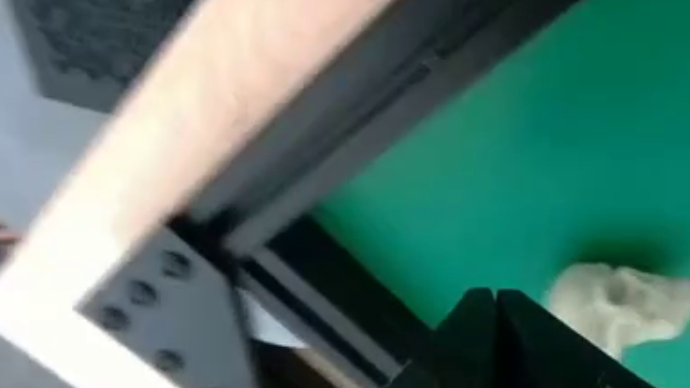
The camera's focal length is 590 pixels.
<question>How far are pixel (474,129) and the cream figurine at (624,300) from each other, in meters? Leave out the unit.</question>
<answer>0.053</answer>
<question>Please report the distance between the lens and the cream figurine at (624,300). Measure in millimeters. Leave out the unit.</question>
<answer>126</answer>
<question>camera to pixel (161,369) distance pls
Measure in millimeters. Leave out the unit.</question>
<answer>181</answer>
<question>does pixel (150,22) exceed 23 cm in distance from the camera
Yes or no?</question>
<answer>yes</answer>
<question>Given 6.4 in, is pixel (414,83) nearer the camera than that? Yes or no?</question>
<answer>yes</answer>
